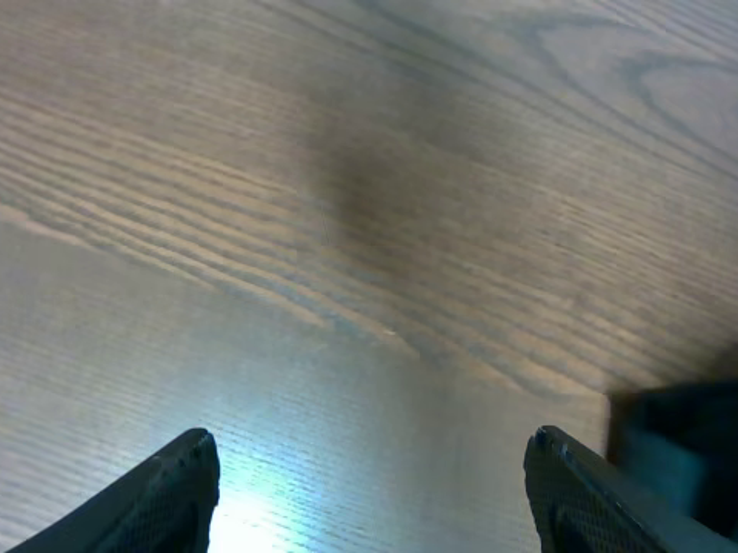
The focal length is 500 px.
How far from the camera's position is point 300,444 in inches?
12.32

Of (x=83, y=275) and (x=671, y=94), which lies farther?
(x=671, y=94)

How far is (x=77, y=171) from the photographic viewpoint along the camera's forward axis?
12.71 inches

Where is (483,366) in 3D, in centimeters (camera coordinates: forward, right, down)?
(33.0, 7.6, 6.0)

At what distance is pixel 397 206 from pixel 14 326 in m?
0.25

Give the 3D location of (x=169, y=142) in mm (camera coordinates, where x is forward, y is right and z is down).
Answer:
(331, -132, -89)

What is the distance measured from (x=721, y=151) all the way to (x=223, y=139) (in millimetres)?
365

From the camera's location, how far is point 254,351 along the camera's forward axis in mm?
318

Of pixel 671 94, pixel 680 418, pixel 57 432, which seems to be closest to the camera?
pixel 57 432

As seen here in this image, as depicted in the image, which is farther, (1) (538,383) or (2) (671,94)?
(2) (671,94)

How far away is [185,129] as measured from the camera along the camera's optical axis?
0.33 m

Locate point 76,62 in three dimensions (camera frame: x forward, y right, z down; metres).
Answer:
(0.333, -0.196, -0.143)

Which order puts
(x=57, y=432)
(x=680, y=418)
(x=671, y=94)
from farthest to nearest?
(x=671, y=94), (x=680, y=418), (x=57, y=432)

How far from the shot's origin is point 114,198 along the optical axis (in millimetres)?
323

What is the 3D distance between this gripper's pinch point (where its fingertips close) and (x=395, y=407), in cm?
23.3

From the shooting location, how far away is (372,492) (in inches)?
12.33

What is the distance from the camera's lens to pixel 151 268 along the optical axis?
0.32m

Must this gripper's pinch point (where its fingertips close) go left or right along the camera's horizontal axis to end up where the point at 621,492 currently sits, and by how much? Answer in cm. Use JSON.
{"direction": "right", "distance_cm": 3.4}

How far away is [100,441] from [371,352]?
0.17 m

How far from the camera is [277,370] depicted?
31.8 centimetres

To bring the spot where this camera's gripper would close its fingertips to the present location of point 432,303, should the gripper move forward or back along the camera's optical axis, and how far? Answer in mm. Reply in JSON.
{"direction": "forward", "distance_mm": 238}

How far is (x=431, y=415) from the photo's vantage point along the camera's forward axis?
1.059 feet

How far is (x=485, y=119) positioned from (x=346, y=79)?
0.10 meters

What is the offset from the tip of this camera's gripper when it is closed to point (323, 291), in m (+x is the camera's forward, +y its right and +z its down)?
(0.232, -0.030, -0.024)

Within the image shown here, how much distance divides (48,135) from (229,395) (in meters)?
0.21

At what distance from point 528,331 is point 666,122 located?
0.635 feet

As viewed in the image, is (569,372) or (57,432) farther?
(569,372)
